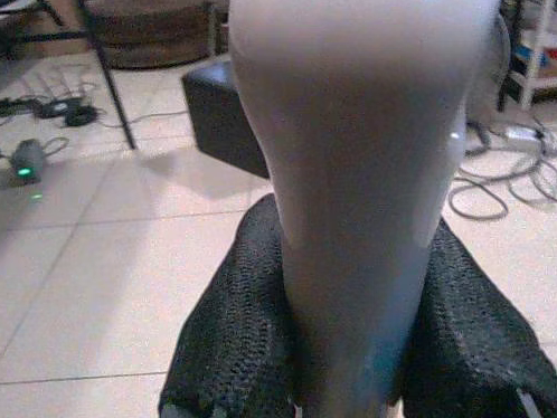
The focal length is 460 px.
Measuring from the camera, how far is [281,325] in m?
0.061

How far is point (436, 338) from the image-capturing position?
0.199 ft

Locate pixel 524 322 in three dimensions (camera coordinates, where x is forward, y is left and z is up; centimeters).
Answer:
(6.2, -3.4, -1.6)

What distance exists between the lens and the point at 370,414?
73 millimetres

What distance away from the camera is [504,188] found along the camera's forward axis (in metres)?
1.200

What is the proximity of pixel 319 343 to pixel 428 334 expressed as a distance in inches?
0.60

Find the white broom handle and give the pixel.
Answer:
(366, 152)

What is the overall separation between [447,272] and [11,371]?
1.071 metres

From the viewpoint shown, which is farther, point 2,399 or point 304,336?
point 2,399

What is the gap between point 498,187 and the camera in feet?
3.947

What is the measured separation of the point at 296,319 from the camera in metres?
0.062

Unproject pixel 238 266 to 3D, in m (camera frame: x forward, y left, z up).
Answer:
(0.068, 0.006, -0.009)

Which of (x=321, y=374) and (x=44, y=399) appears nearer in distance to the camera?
(x=321, y=374)

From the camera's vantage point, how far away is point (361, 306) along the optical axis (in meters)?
0.057

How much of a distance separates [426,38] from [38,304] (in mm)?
1176

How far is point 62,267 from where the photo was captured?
1149 mm
